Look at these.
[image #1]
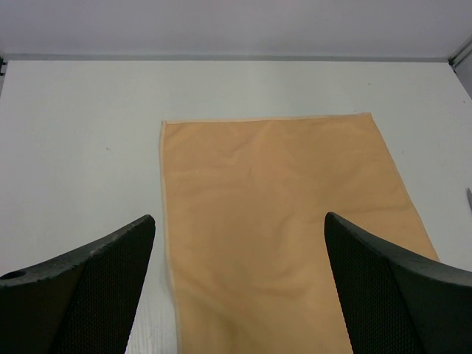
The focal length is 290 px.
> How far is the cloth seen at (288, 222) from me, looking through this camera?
0.52m
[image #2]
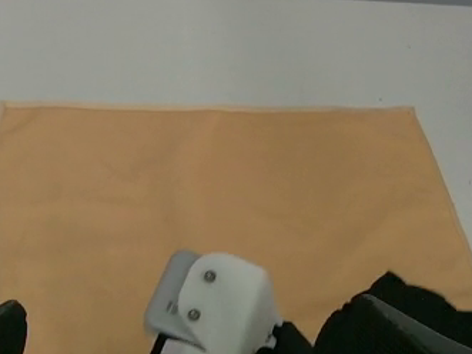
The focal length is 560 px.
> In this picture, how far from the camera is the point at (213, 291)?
0.25m
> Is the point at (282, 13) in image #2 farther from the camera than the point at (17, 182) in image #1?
Yes
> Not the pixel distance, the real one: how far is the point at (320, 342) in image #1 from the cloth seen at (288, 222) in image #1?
0.19m
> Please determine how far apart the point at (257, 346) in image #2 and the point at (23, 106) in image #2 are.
0.38m
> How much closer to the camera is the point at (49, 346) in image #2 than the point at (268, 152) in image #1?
0.15m
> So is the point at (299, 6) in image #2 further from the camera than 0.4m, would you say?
Yes
